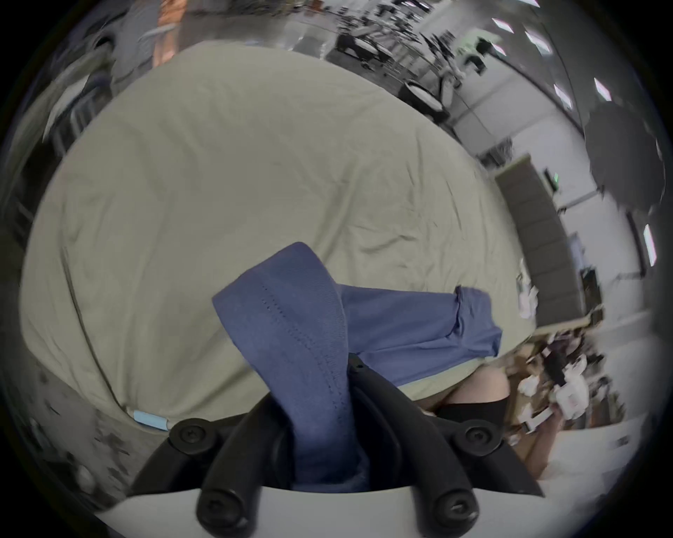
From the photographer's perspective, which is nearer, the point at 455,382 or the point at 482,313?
the point at 455,382

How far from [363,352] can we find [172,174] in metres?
0.40

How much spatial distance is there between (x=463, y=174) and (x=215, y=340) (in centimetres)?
105.0

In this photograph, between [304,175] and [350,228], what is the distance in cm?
12.4

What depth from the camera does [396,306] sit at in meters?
0.32

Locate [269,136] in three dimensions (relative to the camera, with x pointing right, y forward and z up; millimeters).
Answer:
(-128, 309, 252)

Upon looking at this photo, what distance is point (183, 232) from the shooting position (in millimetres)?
210

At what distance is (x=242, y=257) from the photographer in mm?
239

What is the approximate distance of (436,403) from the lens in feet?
1.20

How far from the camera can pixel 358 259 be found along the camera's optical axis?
32.0cm

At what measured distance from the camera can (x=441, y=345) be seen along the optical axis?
1.132ft

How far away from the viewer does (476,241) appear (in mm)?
570

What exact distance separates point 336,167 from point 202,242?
0.908 ft

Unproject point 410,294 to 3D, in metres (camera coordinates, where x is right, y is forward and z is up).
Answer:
(0.134, 0.343, -0.045)

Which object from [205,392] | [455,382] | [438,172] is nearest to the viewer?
[205,392]

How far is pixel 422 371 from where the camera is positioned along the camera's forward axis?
0.31 meters

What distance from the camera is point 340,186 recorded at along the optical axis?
34.7cm

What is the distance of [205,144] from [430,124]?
105.9 centimetres

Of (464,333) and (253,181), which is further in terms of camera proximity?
(464,333)

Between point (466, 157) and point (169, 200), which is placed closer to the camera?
point (169, 200)

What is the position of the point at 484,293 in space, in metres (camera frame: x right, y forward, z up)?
(0.443, 0.487, -0.071)

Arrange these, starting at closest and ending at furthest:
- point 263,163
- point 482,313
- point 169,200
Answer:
1. point 169,200
2. point 263,163
3. point 482,313

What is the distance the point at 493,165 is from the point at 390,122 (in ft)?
14.34
